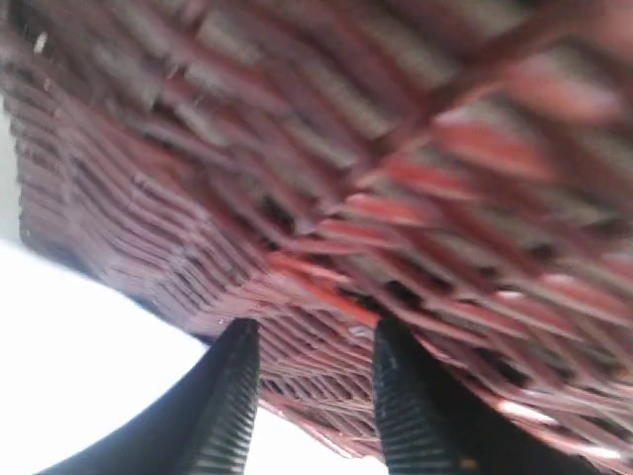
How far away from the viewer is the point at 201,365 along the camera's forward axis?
0.298ft

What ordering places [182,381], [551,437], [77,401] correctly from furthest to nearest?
[77,401]
[551,437]
[182,381]

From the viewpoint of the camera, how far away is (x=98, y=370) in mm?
279

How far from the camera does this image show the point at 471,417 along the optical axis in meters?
0.07

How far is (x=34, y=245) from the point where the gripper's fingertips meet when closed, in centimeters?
23.6

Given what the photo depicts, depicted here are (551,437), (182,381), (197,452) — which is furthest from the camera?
(551,437)

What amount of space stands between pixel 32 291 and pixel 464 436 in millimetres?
277

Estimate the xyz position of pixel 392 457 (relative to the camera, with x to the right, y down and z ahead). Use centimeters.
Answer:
(1.6, 4.9, 10.0)

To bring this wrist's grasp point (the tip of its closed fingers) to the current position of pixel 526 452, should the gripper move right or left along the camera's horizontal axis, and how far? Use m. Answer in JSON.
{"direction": "right", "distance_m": 0.027}

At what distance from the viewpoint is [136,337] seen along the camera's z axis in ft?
0.97

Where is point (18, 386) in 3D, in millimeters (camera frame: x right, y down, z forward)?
(-157, 89, 259)

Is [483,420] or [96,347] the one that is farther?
[96,347]

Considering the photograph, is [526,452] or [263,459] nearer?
[526,452]

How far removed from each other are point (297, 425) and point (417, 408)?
255mm

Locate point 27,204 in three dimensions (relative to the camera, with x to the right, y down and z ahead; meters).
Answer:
(-0.170, -0.008, 0.291)

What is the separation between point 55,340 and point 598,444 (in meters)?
0.27

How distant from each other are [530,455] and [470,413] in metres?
0.01

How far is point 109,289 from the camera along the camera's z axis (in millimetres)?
297

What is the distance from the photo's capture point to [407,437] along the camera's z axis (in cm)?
8.7

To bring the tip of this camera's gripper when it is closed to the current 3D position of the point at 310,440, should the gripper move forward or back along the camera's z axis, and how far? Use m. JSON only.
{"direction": "forward", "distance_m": 0.200}

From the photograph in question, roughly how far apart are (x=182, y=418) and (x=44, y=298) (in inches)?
9.72

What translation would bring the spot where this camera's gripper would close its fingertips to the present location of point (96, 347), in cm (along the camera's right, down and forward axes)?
(-12.7, 4.1, 16.3)

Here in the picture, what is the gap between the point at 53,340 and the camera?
0.901 ft

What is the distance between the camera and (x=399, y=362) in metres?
0.09

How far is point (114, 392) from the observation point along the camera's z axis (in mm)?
279

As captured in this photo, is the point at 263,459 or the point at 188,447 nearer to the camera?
the point at 188,447

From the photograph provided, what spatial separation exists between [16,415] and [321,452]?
180mm
